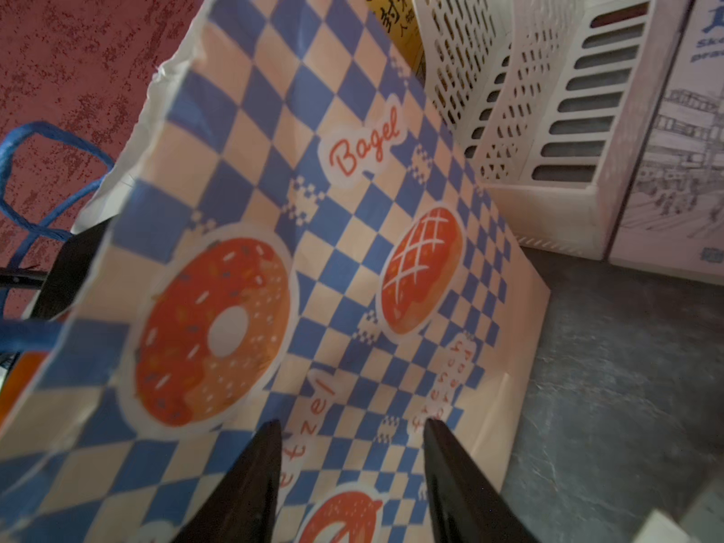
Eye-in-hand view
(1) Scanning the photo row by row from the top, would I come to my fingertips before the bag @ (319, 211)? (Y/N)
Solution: N.
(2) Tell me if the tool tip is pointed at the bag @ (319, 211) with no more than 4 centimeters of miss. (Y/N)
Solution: N
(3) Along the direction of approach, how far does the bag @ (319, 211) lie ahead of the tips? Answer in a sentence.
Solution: Along the gripper's pointing direction, the bag @ (319, 211) lies ahead of the fingertips by 2.7 centimeters.
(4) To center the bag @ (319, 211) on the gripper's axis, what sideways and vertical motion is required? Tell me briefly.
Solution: Move 1.0 centimeters left and 6.1 centimeters up.
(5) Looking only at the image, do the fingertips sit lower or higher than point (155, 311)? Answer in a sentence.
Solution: The fingertips are lower in the image.
